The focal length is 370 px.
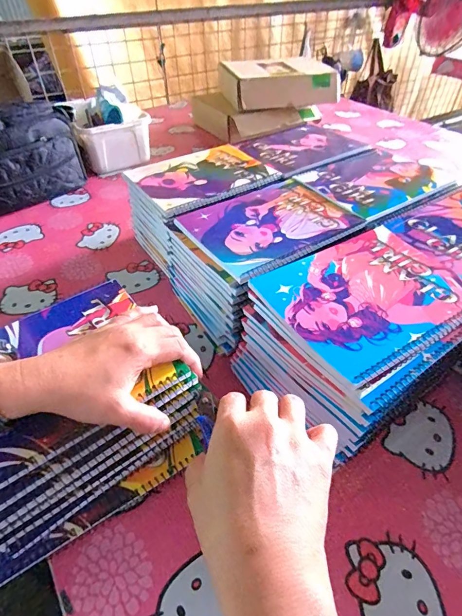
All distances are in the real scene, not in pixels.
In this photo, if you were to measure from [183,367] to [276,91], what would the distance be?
89.0cm

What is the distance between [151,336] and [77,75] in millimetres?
1187

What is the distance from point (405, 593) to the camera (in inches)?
11.58

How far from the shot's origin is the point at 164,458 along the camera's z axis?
35.1 centimetres

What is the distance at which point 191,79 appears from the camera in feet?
4.447

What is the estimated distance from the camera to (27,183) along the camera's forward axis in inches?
27.98

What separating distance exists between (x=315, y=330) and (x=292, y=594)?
20.9 cm

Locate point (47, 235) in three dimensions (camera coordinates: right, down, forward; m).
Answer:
(-0.329, -0.130, 0.666)

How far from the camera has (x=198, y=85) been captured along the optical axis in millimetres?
1387

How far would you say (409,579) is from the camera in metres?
0.300

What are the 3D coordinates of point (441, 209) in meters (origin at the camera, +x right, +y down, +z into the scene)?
(0.276, -0.129, 0.486)

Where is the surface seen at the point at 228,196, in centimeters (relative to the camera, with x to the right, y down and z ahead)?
(-0.3, -15.8, 52.5)

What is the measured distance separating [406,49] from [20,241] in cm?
197.0

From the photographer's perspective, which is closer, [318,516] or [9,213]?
[318,516]

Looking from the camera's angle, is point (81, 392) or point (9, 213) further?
point (9, 213)

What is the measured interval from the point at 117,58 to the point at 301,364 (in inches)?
49.02

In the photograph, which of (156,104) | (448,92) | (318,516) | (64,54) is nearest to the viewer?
(318,516)

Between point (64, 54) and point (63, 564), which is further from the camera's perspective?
point (64, 54)

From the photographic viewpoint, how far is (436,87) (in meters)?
2.026

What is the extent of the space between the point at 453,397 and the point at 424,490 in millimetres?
118

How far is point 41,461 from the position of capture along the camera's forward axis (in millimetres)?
258

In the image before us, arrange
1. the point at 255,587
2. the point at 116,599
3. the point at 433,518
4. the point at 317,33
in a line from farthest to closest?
the point at 317,33 > the point at 433,518 > the point at 116,599 > the point at 255,587

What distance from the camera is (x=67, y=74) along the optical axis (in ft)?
3.696
